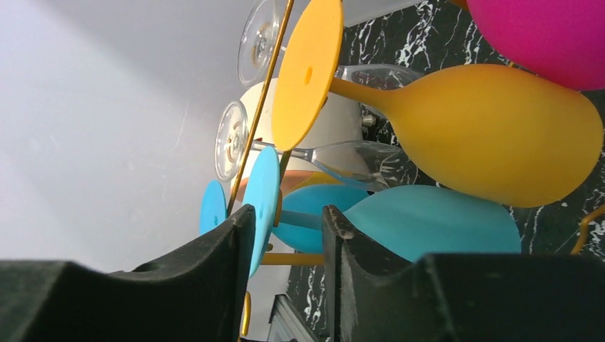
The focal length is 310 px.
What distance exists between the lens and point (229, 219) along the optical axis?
12.0 centimetres

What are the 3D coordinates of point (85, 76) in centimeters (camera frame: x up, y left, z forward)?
(18.6, 41.4, 58.3)

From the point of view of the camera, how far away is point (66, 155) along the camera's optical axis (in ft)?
1.95

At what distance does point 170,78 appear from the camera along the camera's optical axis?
646mm

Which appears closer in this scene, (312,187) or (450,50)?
(312,187)

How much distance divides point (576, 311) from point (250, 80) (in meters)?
0.23

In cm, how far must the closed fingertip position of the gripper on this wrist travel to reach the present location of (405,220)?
7.9

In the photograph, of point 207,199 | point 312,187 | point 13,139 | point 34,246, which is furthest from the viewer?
point 34,246

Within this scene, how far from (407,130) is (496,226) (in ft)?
0.29

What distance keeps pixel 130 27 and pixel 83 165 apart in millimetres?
288

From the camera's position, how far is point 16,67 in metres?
0.54

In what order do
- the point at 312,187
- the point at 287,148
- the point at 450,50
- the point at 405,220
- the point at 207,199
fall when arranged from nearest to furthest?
the point at 287,148, the point at 405,220, the point at 207,199, the point at 312,187, the point at 450,50

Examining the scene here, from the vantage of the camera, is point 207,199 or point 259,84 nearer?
point 259,84

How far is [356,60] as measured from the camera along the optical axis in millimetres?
693

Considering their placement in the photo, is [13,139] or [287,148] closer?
[287,148]

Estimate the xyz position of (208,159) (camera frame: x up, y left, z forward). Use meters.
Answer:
(0.033, 0.218, 0.713)

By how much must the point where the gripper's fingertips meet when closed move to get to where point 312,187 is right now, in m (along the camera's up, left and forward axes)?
(0.003, -0.018, 0.183)

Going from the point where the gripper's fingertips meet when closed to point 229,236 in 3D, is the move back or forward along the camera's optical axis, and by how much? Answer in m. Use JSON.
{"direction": "back", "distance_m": 0.049}

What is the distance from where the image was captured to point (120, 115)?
620mm

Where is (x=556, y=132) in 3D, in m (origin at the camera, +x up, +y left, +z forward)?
(0.022, -0.135, 0.163)

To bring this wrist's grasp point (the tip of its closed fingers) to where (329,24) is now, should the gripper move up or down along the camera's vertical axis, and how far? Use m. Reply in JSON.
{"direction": "up", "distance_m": 0.078}

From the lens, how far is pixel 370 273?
0.221 feet

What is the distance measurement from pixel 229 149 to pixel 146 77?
0.48 metres

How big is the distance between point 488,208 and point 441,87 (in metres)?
0.09

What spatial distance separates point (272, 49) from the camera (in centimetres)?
22.3

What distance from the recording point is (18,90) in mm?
546

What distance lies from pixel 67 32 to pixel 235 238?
0.67 metres
